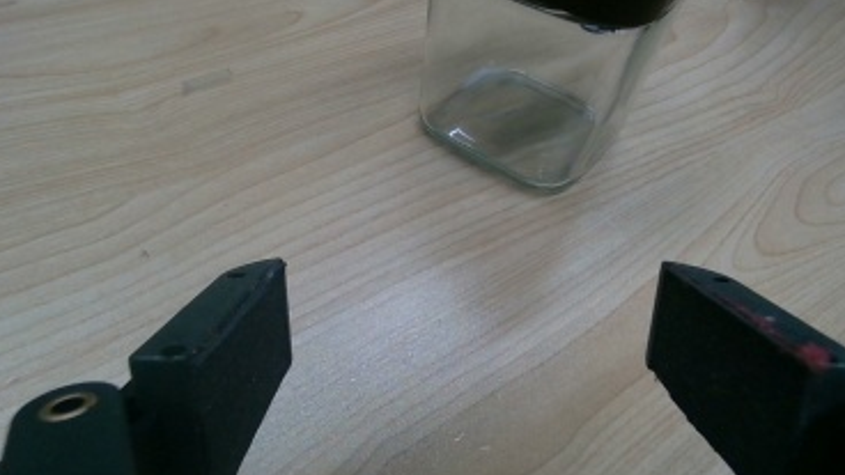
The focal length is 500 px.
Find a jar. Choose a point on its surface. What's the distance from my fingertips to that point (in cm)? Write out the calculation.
Where the fingertips would meet: pixel (465, 295), depth ≈ 11.4 cm
Jar: pixel (538, 49), depth ≈ 15.2 cm
Ahead = object depth - fingertip depth = 15.2 - 11.4 = 3.8 cm
Right of the fingertips ≈ 2.6 cm
Down from the fingertips ≈ -7.3 cm
Straight-line distance = sqrt(ahead^2 + right^2 + down^2) = sqrt(3.8^2 + 2.6^2 + (-7.3)^2) = 8.6 cm
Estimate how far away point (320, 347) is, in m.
0.143
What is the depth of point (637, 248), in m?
0.177
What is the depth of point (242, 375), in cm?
7.6
